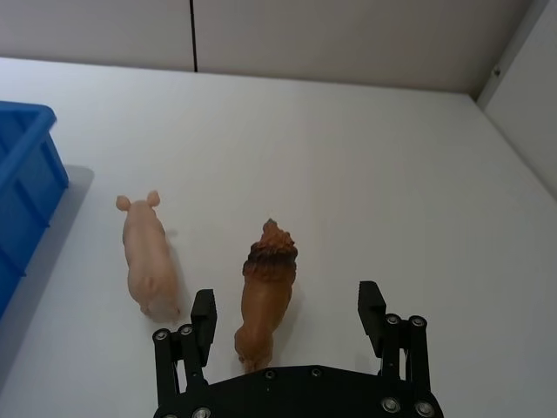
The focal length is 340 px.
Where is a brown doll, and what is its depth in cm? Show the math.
Position in the image: (270, 267)
Edges: (243, 294), (289, 299)
Size in the image = √((289 - 243)² + (299 - 294)²) = 46 px
Real size ≈ 2.8 cm
Depth = focal length × real size / size in the image = 340 × 2.8 / 46 = 20.7 cm
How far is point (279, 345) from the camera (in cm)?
23.8
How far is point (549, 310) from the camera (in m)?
0.279
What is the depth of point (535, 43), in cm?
41.6
